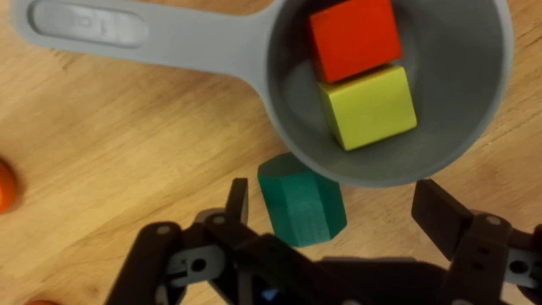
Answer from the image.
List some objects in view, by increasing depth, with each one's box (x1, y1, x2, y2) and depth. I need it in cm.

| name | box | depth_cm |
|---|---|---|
| red cube | [310, 0, 401, 83] | 12.4 |
| gray toy pan | [12, 0, 513, 187] | 12.6 |
| yellow cube | [319, 66, 417, 151] | 13.5 |
| green hexagonal block | [258, 153, 347, 247] | 14.3 |
| orange round object | [0, 163, 16, 213] | 16.9 |

